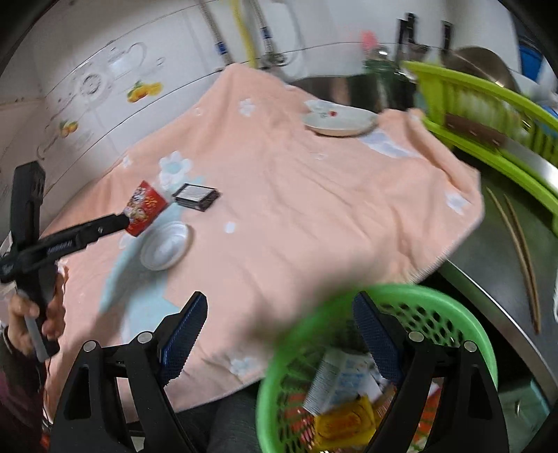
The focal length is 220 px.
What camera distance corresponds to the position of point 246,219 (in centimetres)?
31.0

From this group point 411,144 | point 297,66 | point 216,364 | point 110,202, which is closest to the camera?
point 216,364

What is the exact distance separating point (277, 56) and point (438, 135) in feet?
1.541

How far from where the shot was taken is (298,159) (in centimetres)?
37.8

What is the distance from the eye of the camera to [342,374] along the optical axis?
0.241 metres

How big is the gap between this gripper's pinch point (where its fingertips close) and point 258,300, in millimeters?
95

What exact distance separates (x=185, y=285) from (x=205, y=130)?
16.27 inches

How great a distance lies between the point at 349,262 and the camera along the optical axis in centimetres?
22.4

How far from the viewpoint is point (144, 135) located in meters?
0.456

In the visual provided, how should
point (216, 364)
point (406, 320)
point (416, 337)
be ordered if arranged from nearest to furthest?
point (416, 337) < point (216, 364) < point (406, 320)

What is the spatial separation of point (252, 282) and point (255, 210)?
0.400 ft

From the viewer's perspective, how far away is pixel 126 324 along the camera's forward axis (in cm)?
23.7

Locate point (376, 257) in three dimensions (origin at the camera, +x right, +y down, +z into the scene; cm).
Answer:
(11.4, 2.3, 23.0)

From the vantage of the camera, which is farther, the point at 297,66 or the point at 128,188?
the point at 297,66

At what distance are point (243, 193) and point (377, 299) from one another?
26.3 cm

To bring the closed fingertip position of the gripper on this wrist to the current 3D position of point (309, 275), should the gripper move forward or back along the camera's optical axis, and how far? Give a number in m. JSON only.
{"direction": "forward", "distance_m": 0.092}

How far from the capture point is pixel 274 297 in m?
0.215

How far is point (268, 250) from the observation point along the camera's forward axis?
0.259 meters

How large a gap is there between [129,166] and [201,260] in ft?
1.320

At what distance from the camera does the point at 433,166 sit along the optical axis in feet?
0.900

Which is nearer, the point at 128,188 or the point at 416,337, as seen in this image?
the point at 416,337

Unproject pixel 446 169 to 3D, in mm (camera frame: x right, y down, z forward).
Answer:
(265, -106, 247)

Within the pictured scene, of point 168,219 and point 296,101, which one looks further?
point 296,101

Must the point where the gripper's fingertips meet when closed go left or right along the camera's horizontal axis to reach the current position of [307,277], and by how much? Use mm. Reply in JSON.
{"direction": "right", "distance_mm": 29}

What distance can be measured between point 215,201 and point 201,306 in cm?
29.2

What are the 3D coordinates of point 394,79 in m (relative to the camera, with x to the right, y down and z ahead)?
(0.314, -0.426, 0.396)

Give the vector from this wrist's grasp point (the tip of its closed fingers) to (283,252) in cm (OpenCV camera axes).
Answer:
(0.5, -1.9, 12.0)
